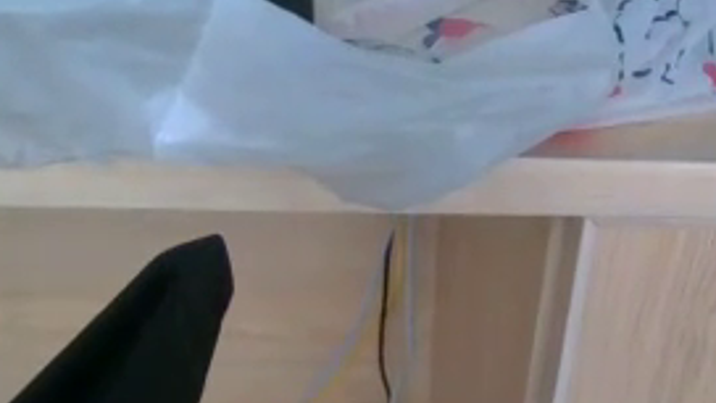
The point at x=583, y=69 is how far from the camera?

about 19.0cm

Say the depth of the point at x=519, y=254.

about 31.7cm

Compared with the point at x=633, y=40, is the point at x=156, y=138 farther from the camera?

no

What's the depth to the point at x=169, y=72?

about 15.3cm

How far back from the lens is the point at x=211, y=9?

about 14.8cm

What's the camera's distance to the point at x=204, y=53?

about 15.2cm

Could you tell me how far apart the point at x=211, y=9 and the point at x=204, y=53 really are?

about 0.8cm

